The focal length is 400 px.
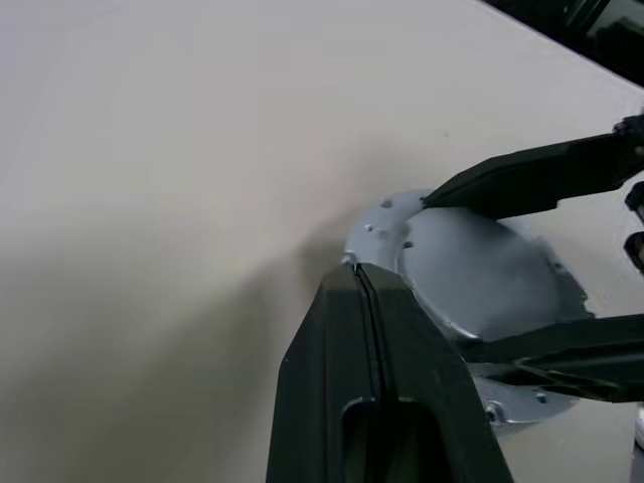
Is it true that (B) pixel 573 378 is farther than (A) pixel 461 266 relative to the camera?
No

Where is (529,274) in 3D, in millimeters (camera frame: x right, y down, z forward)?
(74, 11, 140)

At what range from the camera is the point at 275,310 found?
14.7cm

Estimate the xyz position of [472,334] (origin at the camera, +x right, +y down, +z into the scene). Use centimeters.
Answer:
(4.4, 2.7, 11.7)

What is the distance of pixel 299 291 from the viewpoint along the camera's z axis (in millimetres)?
156

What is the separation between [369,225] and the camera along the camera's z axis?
0.479ft

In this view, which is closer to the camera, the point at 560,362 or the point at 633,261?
the point at 560,362

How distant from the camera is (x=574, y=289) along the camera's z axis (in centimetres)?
14.2

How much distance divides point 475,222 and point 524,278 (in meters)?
0.027

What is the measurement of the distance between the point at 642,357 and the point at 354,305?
7.8cm

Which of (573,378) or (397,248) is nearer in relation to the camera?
(573,378)

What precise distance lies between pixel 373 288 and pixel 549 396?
0.246 feet

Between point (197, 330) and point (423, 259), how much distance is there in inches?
3.11

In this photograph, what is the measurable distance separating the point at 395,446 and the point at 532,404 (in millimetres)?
70

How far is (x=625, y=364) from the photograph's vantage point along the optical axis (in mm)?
97

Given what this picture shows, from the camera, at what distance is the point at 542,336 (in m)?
0.105

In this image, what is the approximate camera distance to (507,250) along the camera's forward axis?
0.480ft

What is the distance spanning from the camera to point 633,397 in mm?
96

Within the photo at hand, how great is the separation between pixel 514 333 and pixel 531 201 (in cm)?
6.0

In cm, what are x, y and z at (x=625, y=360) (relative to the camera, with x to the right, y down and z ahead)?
(7.5, 2.9, 9.7)

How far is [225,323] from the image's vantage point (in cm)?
13.7
